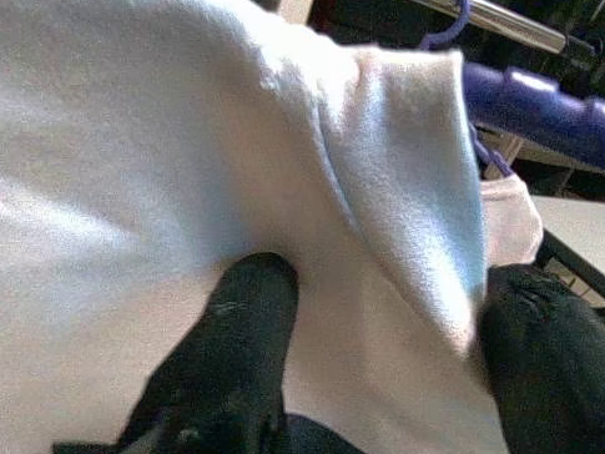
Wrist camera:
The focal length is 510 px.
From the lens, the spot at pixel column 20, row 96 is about 3 in away.
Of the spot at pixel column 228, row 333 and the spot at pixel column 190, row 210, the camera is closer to the spot at pixel column 228, row 333.
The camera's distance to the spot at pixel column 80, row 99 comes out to 3 in.
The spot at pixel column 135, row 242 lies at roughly 4 in from the camera.
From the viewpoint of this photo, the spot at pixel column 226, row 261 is 4 in away.
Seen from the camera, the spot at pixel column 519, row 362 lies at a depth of 3 in.
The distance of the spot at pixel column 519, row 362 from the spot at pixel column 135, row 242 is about 3 in.
